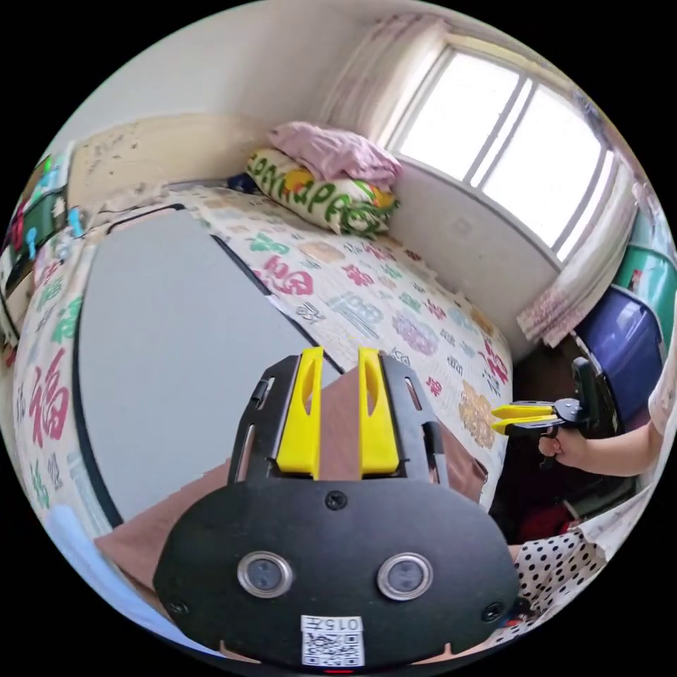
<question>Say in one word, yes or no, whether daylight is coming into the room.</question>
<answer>Yes</answer>
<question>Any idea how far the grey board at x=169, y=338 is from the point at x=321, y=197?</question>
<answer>42.7 inches</answer>
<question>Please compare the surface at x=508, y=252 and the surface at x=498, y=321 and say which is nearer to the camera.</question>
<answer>the surface at x=508, y=252</answer>
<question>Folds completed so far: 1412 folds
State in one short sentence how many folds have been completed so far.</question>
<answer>So far, 1412 folds have been completed.</answer>
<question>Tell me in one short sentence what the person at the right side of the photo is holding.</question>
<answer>The person is holding a black gripper with yellow jaws.</answer>
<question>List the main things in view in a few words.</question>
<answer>Bed, grey board, folded bedding, window, curtains, plastic bins, two grippers, a person's arm.</answer>
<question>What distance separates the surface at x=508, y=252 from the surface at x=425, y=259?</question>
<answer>25.8 inches</answer>
